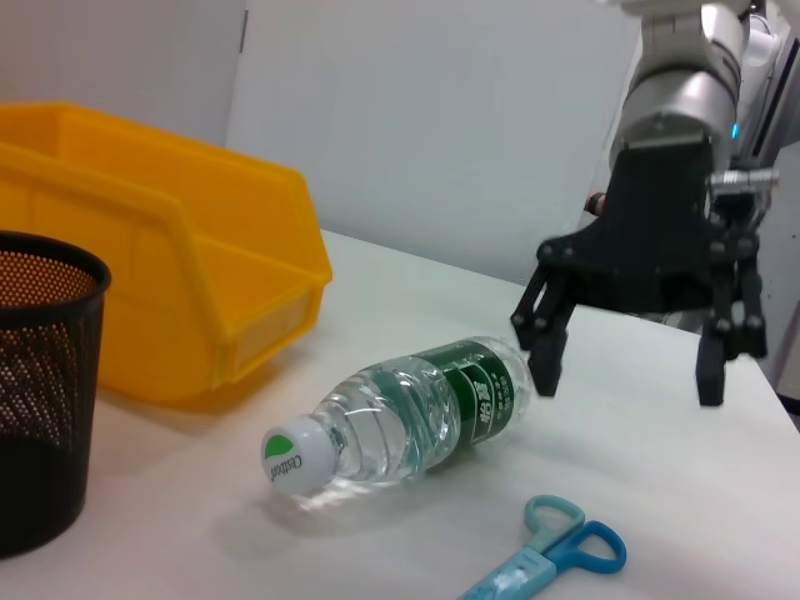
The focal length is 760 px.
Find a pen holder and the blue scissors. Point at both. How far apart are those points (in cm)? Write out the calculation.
Pen holder: at (36, 400), depth ≈ 27.7 cm
Blue scissors: at (544, 563), depth ≈ 34.4 cm
Difference in the image plane ≈ 21.2 cm
Depth difference = 34.4 - 27.7 = 6.7 cm
Distance = sqrt(difference in the image plane^2 + depth difference^2) = sqrt(21.2^2 + 6.7^2) = 22.2 cm
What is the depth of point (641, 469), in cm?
47.4
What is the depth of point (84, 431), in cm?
30.5
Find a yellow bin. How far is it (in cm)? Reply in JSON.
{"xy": [150, 288], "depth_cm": 38.1}
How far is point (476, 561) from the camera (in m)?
0.350
